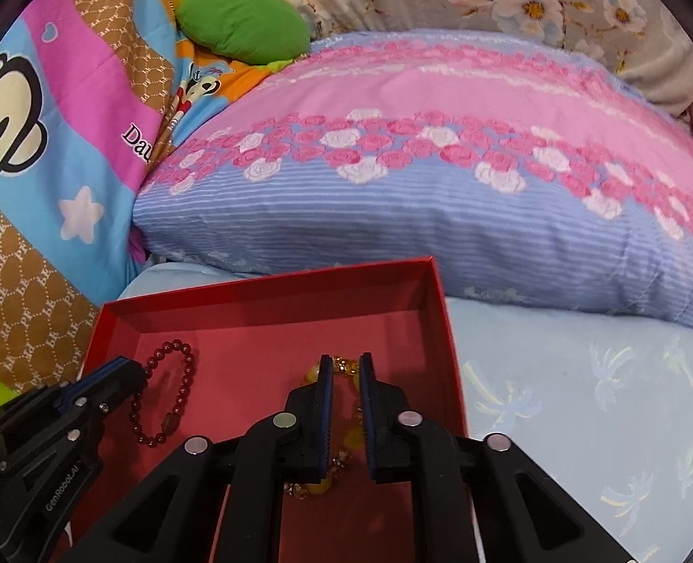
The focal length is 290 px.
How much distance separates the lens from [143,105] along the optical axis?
0.274m

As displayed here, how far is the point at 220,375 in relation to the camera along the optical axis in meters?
0.171

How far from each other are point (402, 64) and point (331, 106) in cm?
22.7

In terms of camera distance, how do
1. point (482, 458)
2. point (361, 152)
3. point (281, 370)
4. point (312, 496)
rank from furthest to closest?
point (361, 152) > point (281, 370) > point (312, 496) > point (482, 458)

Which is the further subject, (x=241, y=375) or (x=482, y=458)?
(x=241, y=375)

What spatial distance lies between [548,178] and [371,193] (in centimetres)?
14.5

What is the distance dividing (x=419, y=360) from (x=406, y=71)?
423 mm

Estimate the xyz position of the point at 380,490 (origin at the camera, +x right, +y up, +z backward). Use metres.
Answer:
(0.017, -0.105, -0.117)

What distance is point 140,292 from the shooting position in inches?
9.42

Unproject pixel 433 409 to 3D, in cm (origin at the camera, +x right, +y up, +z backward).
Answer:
(4.6, -6.7, -13.6)

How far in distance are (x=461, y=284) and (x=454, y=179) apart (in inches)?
2.99

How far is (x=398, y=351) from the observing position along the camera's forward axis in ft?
0.523

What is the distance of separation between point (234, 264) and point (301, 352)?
0.146m

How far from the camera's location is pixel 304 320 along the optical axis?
0.591ft

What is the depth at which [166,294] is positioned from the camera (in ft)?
0.520

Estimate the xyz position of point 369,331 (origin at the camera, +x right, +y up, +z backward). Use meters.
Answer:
(0.014, -0.030, -0.170)

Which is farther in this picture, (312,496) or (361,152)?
(361,152)

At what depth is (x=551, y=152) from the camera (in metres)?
0.197

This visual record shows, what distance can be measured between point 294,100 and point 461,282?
323 millimetres

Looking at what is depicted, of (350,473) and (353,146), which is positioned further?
(353,146)

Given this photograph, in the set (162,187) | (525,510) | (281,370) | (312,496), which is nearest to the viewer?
(525,510)

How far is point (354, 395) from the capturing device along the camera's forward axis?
15.0 cm

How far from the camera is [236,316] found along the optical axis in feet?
0.578
